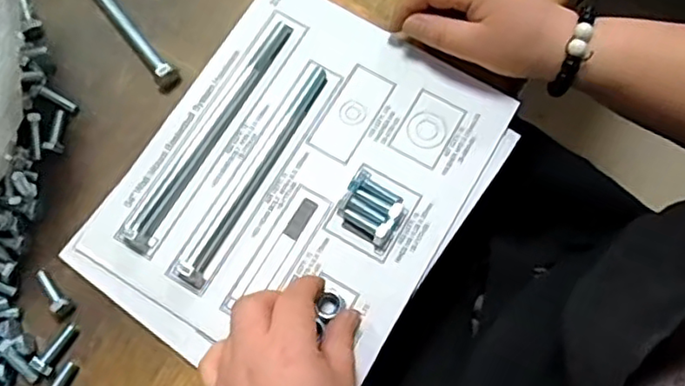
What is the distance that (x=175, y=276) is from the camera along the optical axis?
37.9 centimetres

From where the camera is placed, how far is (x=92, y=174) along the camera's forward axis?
16.04 inches

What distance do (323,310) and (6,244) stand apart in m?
0.200

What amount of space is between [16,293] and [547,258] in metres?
0.348

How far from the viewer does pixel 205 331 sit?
14.65 inches

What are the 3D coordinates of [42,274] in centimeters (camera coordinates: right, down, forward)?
(-18.4, 5.0, 38.6)

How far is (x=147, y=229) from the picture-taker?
38.5 cm

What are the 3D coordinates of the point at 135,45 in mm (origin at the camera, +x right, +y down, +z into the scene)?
(-141, -100, 428)

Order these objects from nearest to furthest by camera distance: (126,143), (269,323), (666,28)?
(269,323)
(666,28)
(126,143)

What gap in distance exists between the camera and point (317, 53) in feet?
1.367

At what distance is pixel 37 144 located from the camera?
406mm

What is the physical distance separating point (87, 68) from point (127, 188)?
96mm

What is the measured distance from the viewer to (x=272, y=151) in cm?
40.0

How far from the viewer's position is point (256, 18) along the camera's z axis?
16.80 inches

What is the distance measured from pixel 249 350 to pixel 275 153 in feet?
0.441

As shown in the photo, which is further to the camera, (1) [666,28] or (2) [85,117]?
(2) [85,117]

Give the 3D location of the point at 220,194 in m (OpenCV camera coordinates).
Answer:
(-0.076, 0.001, 0.394)

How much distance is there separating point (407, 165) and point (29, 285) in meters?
0.243

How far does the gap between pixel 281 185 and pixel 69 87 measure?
6.51 inches

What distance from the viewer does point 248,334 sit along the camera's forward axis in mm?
321

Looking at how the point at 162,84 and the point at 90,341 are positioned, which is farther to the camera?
the point at 162,84

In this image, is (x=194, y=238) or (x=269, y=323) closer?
(x=269, y=323)

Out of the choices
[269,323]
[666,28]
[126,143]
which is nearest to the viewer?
[269,323]
